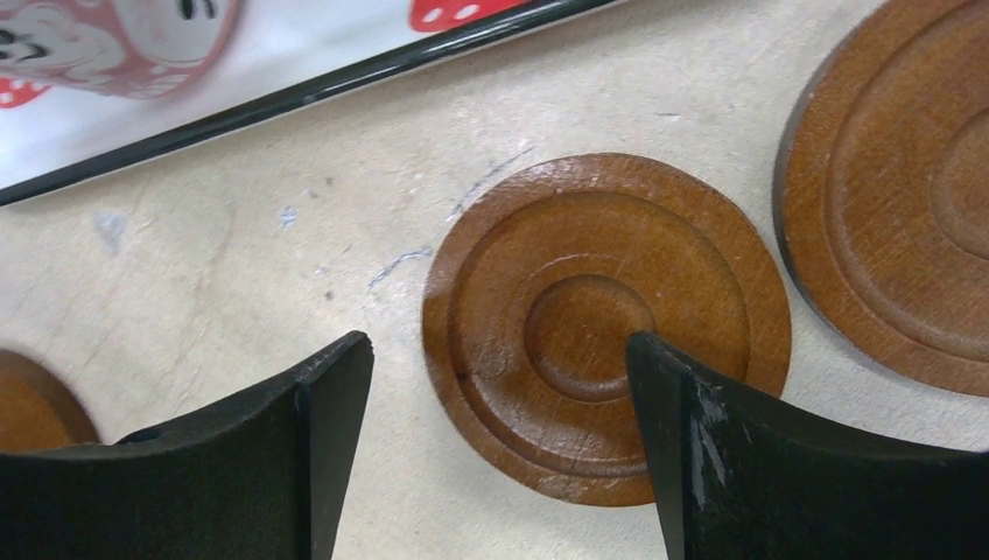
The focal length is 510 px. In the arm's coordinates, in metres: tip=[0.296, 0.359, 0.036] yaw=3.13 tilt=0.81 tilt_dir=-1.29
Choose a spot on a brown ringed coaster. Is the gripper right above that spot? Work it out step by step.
Brown ringed coaster: pixel (601, 321)
Where the gripper would land: (507, 333)
Gap right in the picture ≈ 0.029 m
Gap up in the picture ≈ 0.005 m
Picture right, in the arm's axes = (cos(yaw), sin(yaw)) = (cos(3.13), sin(3.13)) = (-1.000, 0.012)
Picture up, in the arm's axes = (-sin(yaw), cos(yaw)) = (-0.012, -1.000)
Move = gap right · picture right + gap up · picture up = 0.029 · (-1.000, 0.012) + 0.005 · (-0.012, -1.000) = (-0.029, -0.005) m
Target = tip + move = (0.296, 0.359) + (-0.029, -0.005) = (0.267, 0.354) m
Length of the move = √((-0.029)² + (-0.005)²) = 0.029 m
Lined up (within 0.02 m)? 0.029 ≥ 0.02, so no
